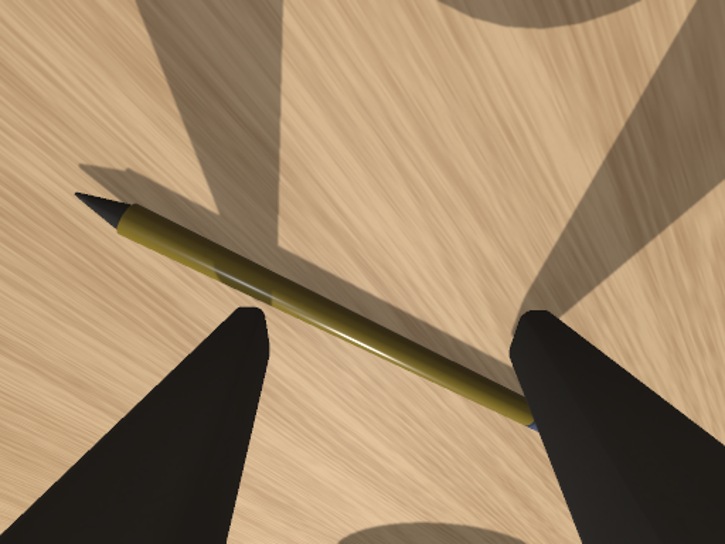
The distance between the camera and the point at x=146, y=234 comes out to 8.2 cm.
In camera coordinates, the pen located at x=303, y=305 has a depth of 9.2 cm.
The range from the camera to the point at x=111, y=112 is 7.4 cm.
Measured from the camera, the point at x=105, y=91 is 7.2 cm away.
